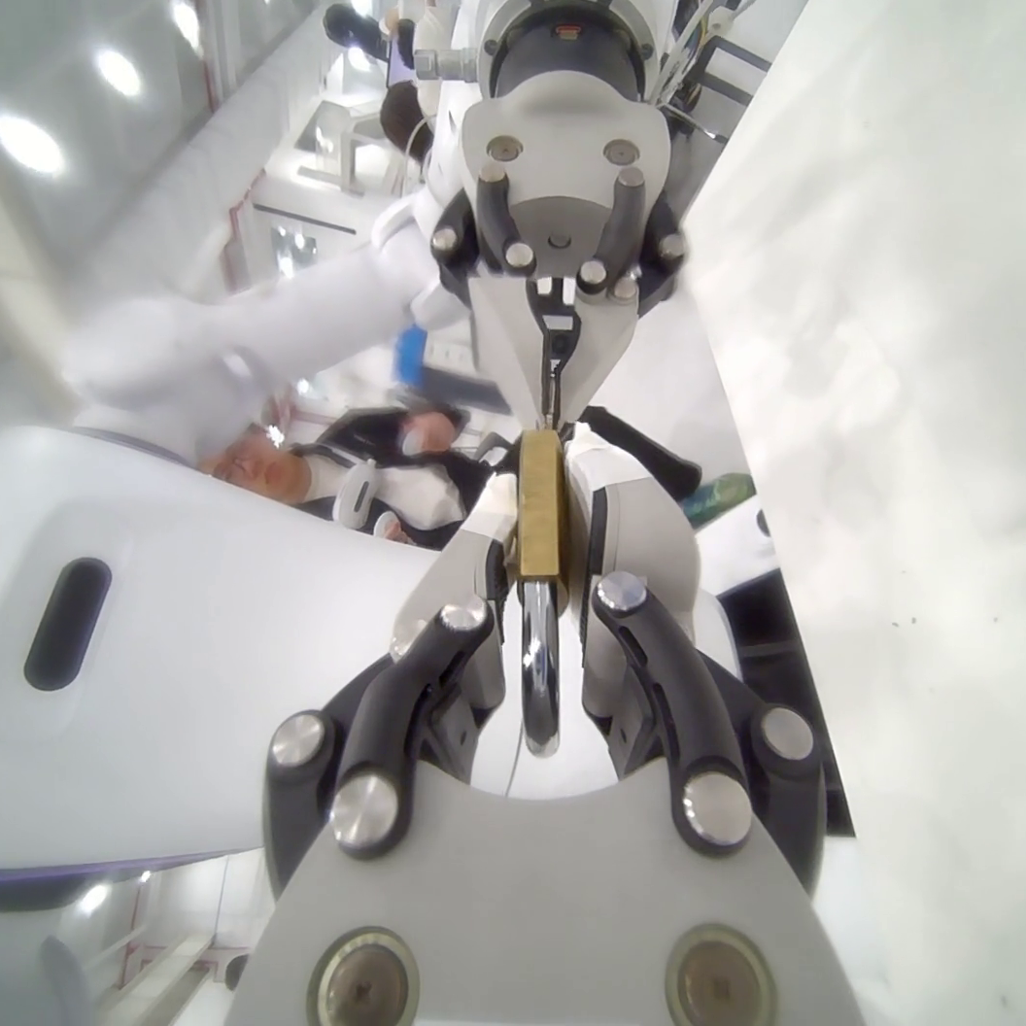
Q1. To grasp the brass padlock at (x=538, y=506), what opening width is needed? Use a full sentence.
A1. The true width of the brass padlock at (x=538, y=506) is 1.1 centimetres.

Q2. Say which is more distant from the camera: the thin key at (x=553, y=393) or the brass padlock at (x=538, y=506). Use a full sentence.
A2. For the thin key at (x=553, y=393) versus the brass padlock at (x=538, y=506), the deeper object is the thin key.

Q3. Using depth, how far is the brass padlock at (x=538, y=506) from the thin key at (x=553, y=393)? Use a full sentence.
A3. In the real scene, the brass padlock at (x=538, y=506) and the thin key at (x=553, y=393) are separated by 5.0 centimetres, point to point.

